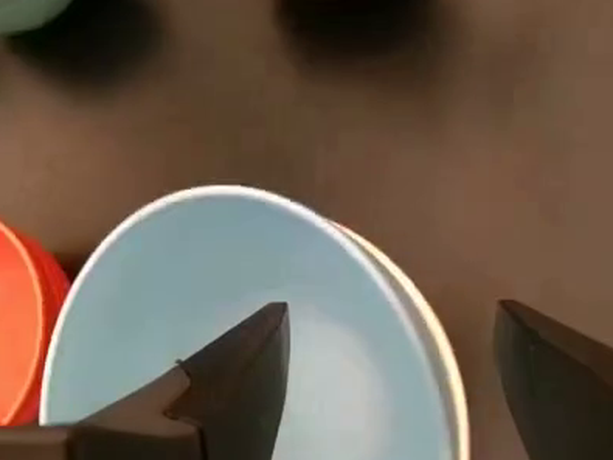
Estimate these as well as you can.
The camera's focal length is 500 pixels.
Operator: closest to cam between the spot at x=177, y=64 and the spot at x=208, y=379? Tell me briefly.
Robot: It looks like the spot at x=208, y=379 is nearer.
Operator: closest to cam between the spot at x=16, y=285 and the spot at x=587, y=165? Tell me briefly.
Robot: It looks like the spot at x=587, y=165 is nearer.
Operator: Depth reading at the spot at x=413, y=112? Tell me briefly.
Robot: Its depth is about 32.7 cm.
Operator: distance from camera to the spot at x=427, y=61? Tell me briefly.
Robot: Approximately 33.1 cm.
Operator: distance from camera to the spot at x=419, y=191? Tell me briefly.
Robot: Roughly 31.7 cm.
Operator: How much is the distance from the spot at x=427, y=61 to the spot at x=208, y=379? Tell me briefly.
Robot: ~30.8 cm
